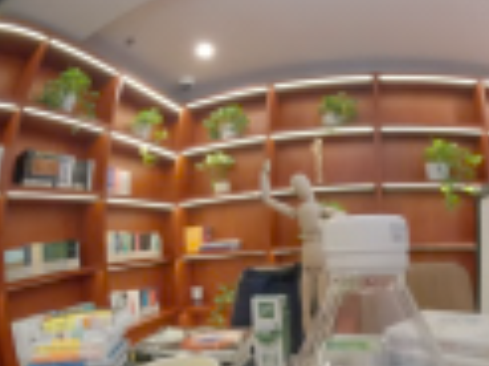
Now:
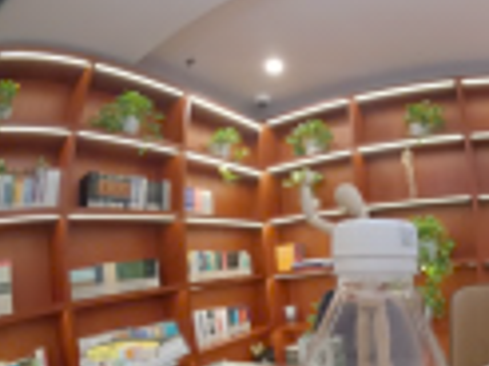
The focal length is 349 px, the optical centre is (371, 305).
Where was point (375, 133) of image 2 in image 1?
[290, 121]
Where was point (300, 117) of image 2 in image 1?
[219, 101]
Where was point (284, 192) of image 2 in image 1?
[196, 175]
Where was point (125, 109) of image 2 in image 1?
[66, 86]
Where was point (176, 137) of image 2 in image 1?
[106, 116]
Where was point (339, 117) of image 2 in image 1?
[257, 103]
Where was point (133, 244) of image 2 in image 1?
[58, 224]
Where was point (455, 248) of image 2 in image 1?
hidden
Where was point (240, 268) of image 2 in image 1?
[151, 250]
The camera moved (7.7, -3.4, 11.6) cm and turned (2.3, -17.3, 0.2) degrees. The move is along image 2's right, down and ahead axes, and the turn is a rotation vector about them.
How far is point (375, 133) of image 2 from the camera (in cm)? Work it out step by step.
Same point in image 1: (290, 121)
Lens distortion: too large to triangulate
Depth by eye ≈ 236.5 cm
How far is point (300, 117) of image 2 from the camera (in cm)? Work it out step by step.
Same point in image 1: (219, 101)
Lens distortion: too large to triangulate
Depth by eye ≈ 242.2 cm
